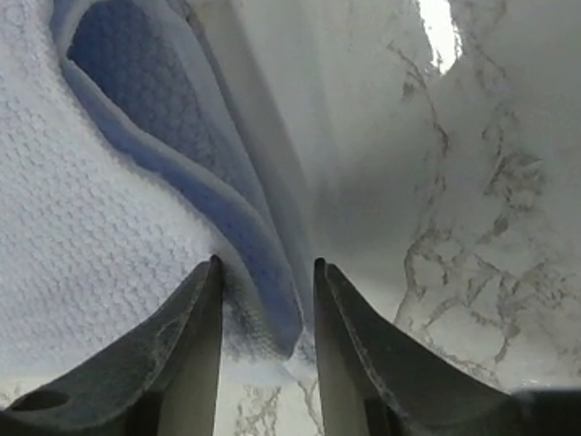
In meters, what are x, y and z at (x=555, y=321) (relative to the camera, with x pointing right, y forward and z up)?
(0.055, 0.133, -0.021)

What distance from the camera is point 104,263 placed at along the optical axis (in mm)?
178

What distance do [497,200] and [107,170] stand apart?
0.090 m

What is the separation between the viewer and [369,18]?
0.407 ft

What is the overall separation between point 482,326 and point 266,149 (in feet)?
0.209

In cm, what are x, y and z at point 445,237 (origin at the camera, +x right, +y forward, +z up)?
(3.3, 13.8, -0.4)

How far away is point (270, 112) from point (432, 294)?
0.056 m

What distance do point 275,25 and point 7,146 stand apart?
0.295ft

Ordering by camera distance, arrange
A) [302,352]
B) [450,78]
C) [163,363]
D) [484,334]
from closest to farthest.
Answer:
[163,363] → [450,78] → [484,334] → [302,352]

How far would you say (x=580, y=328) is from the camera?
0.131 m

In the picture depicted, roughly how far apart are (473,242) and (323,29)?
5.4cm

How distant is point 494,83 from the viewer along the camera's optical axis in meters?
0.118

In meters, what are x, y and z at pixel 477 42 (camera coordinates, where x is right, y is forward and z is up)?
(0.034, 0.116, 0.032)

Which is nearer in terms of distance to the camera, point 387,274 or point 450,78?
point 450,78

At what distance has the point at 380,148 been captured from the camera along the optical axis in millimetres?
136

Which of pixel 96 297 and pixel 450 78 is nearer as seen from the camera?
pixel 450 78

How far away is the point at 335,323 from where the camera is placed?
0.106 metres

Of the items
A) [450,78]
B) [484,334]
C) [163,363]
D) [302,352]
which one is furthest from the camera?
[302,352]

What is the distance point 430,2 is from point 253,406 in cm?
13.5

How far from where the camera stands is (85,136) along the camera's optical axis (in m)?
0.147

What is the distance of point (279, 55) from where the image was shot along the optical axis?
0.456 ft

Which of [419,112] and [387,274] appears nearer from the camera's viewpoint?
[419,112]

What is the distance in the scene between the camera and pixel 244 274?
0.149m
